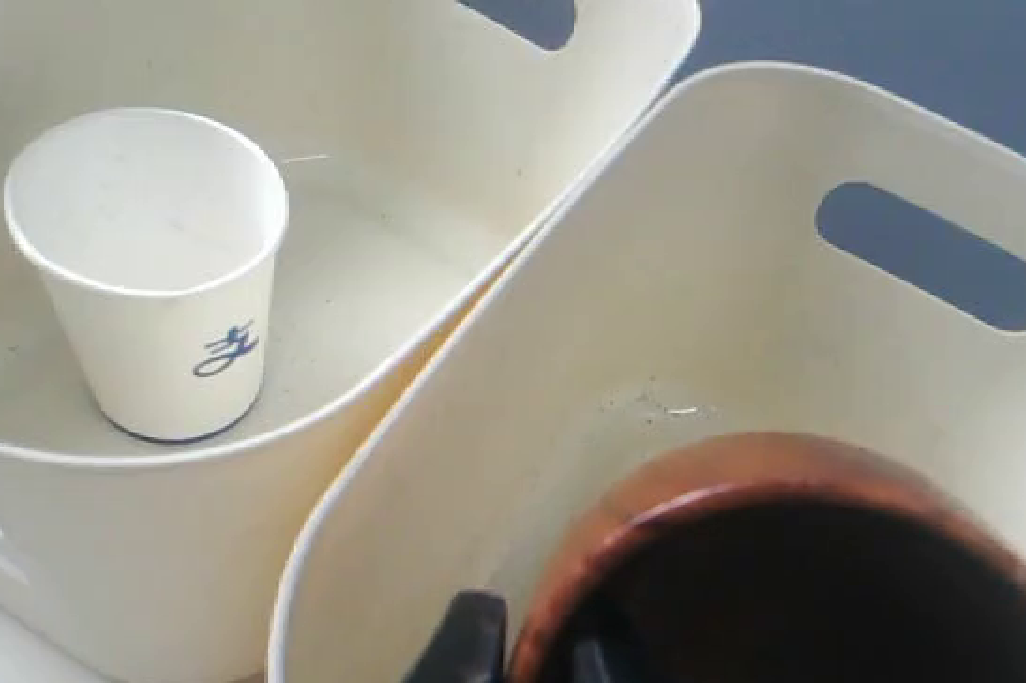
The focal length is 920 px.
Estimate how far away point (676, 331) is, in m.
0.352
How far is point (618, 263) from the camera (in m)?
0.288
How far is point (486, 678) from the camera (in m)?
0.091
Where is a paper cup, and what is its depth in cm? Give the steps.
Location: (150, 214)
Edge pixels: (99, 113), (248, 405)
Span in the image = sqrt((248 - 99)^2 + (405 - 113)^2) = 328 px
Physical span ≈ 9.8 cm
Distance from the camera = focal length * physical span / span in the image = 920 * 9.8 / 328 = 27.5 cm
